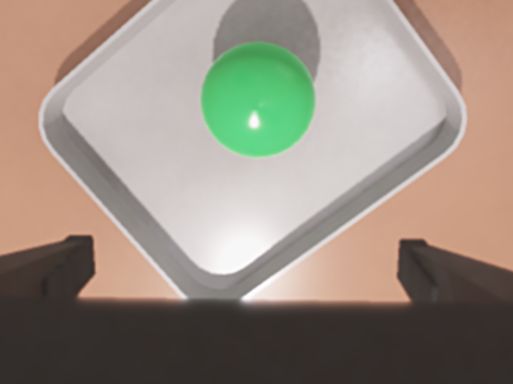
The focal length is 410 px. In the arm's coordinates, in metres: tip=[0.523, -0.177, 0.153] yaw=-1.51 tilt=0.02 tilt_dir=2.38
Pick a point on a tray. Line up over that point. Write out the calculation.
Tray: at (216, 192)
Where the gripper would land: (261, 154)
Offset right in the image ≈ -0.033 m
Offset up in the image ≈ -0.038 m
Image right, in the arm's axes = (cos(yaw), sin(yaw)) = (cos(-1.51), sin(-1.51)) = (0.061, -0.998)
Image up, in the arm's axes = (-sin(yaw), cos(yaw)) = (0.998, 0.061)
Move = offset right × image right + offset up × image up = -0.033 × (0.061, -0.998) + (-0.038) × (0.998, 0.061) = (-0.040, 0.031) m
New position = tip + move = (0.523, -0.177) + (-0.040, 0.031) = (0.483, -0.146) m
Distance to move = √((-0.040)² + 0.031²) = 0.051 m
Already lined up (within 0.02 m)? 0.051 ≥ 0.02, so no
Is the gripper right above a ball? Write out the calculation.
Ball: at (257, 99)
Where the gripper would land: (261, 154)
Offset right in the image ≈ -0.001 m
Offset up in the image ≈ 0.032 m
Image right, in the arm's axes = (cos(yaw), sin(yaw)) = (cos(-1.51), sin(-1.51)) = (0.061, -0.998)
Image up, in the arm's axes = (-sin(yaw), cos(yaw)) = (0.998, 0.061)
Move = offset right × image right + offset up × image up = -0.001 × (0.061, -0.998) + 0.032 × (0.998, 0.061) = (0.032, 0.003) m
New position = tip + move = (0.523, -0.177) + (0.032, 0.003) = (0.555, -0.174) m
Distance to move = √(0.032² + 0.003²) = 0.032 m
Lined up (within 0.02 m)? 0.032 ≥ 0.02, so no
